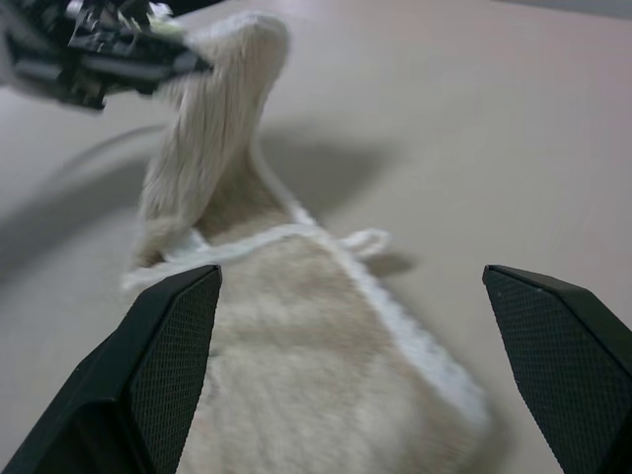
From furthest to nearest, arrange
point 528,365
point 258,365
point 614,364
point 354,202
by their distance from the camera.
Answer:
point 354,202
point 258,365
point 528,365
point 614,364

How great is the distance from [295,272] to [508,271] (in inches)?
5.06

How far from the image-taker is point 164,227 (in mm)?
233

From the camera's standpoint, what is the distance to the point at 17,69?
0.211 meters

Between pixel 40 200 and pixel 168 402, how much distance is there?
12.22 inches

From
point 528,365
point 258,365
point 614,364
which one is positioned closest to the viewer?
point 614,364

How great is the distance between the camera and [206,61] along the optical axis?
20.6cm

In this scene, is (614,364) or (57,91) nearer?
(614,364)

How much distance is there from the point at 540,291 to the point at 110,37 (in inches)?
8.97

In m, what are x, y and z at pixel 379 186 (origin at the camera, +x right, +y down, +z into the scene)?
(0.048, -0.036, 0.268)

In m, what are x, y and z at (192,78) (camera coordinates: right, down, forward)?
(-0.064, -0.086, 0.208)

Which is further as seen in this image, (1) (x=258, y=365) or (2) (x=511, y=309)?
(1) (x=258, y=365)

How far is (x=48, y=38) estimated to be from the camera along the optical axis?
198mm

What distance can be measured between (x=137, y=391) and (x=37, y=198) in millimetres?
322

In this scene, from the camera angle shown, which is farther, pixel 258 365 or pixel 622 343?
pixel 258 365

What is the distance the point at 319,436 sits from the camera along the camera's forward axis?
0.150 metres

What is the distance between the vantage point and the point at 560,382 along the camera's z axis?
0.072 meters

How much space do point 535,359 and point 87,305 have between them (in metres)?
0.229

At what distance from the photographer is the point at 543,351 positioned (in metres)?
0.077

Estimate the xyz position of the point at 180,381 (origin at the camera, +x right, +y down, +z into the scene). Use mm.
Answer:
(-25, 27, 74)

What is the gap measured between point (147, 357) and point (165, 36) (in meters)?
0.192

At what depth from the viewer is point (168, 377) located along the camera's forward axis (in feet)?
0.226

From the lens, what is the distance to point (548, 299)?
0.076 m
